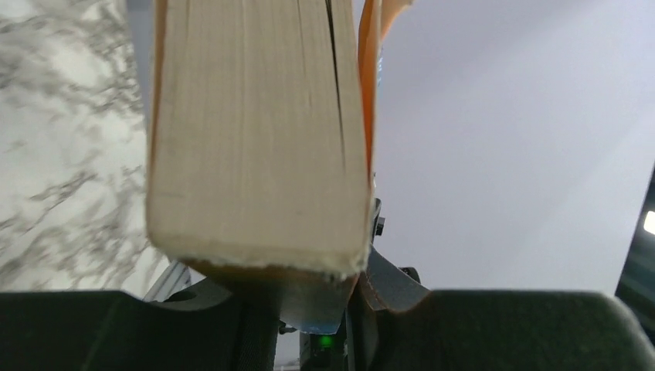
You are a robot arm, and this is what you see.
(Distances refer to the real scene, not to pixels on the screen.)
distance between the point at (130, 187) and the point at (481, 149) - 604 millimeters
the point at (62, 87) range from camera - 351 millimeters
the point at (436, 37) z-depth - 582 millimeters
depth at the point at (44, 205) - 321 millimeters
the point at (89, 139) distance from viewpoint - 395 millimeters
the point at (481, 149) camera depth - 637 millimeters
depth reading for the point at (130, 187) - 485 millimeters
